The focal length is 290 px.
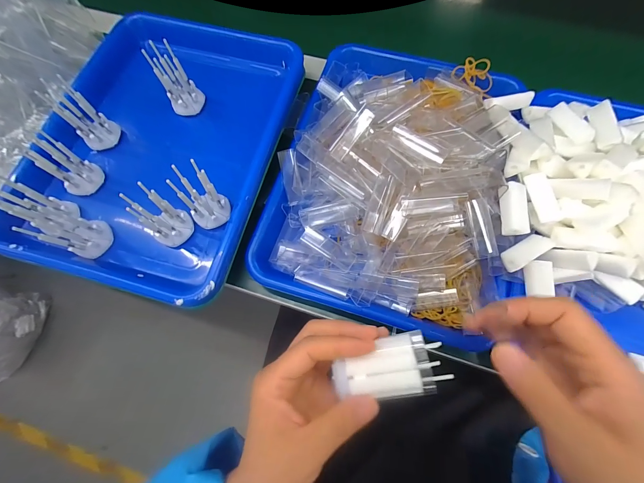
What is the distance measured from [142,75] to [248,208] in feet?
0.807

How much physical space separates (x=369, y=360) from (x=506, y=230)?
6.68 inches

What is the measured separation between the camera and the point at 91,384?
1.004 metres

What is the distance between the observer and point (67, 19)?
15.51 inches

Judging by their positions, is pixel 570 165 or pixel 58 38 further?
pixel 58 38

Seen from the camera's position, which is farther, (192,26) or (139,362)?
(139,362)

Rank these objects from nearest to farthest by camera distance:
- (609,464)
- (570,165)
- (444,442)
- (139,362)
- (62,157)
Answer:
(609,464)
(570,165)
(62,157)
(444,442)
(139,362)

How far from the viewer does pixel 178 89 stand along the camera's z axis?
0.329 meters

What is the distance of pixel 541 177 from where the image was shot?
0.257 metres

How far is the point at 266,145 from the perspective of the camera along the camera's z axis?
0.314 metres

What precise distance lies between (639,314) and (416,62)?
363mm

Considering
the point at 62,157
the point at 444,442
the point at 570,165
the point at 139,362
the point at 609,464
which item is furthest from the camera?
the point at 139,362

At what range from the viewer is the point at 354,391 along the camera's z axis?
18.9 cm

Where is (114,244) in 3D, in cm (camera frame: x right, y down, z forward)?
(-21.9, 0.3, 30.6)

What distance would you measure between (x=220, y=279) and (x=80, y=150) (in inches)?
9.04

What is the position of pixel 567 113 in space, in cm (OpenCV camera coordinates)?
(24.1, -12.6, 28.5)

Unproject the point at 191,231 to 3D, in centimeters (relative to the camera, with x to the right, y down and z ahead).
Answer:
(-13.5, -1.1, 29.9)

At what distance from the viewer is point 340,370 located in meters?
0.192

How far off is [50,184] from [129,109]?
0.401ft

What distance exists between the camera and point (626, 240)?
0.826 ft

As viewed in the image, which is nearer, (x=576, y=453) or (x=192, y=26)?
(x=576, y=453)

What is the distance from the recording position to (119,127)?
1.125ft

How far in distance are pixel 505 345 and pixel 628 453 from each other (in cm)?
6.8
